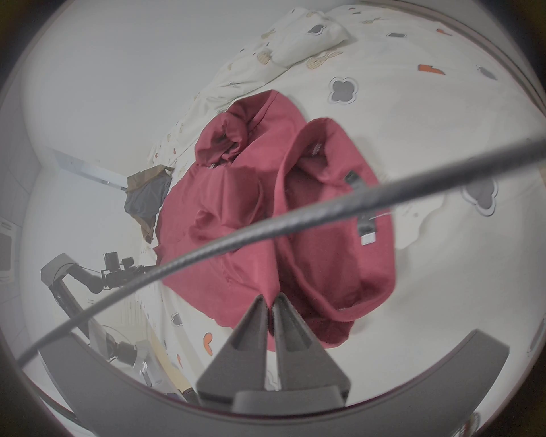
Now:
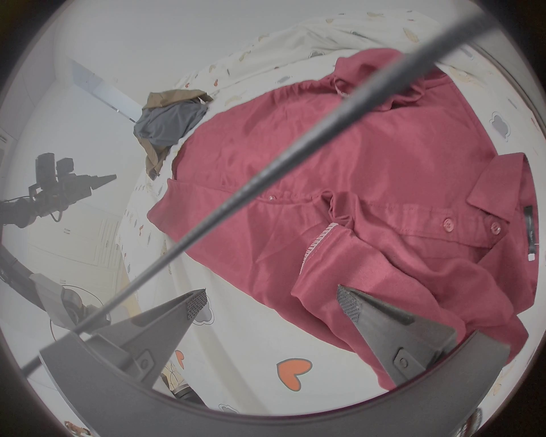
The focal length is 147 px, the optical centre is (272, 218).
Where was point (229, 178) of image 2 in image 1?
[177, 238]
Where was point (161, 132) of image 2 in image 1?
[144, 207]
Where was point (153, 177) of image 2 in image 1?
[149, 241]
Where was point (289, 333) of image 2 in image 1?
[202, 318]
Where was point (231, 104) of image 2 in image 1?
[181, 176]
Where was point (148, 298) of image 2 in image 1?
[161, 328]
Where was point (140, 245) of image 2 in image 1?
[151, 294]
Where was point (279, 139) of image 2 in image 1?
[193, 207]
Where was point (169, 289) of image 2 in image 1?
[167, 314]
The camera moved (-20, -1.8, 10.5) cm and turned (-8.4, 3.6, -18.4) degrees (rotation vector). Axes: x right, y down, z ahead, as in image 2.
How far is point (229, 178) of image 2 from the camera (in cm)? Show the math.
Same point in image 1: (177, 238)
Lens distortion: too large to triangulate
Depth by eye ≈ 22.0 cm
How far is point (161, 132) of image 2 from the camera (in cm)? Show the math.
Same point in image 1: (144, 207)
Lens distortion: too large to triangulate
Depth by eye ≈ 44.0 cm
